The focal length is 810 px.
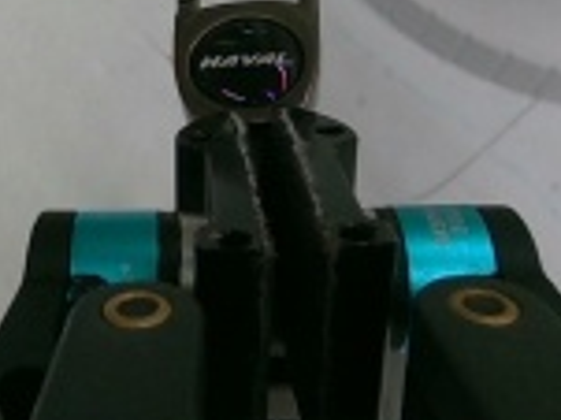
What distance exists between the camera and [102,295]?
0.07 meters

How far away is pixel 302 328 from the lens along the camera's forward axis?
8.8cm

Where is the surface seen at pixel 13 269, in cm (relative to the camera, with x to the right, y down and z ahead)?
(-6.4, 1.4, 18.7)

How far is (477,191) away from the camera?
0.20 m

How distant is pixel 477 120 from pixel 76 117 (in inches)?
3.87

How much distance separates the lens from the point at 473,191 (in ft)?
0.65

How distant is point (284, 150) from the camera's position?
0.11m

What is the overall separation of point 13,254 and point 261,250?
0.12 m

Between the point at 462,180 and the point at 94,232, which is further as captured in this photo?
the point at 462,180

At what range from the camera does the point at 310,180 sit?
0.09 m

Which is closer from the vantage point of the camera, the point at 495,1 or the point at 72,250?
the point at 72,250

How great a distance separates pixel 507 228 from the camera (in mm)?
89

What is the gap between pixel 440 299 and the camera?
0.07m

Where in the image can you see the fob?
(243, 50)

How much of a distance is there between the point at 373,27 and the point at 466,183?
0.150ft

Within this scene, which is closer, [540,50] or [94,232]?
[94,232]

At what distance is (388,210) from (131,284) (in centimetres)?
3.1

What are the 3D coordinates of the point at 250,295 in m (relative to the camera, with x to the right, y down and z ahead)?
(-0.003, 0.009, 0.083)
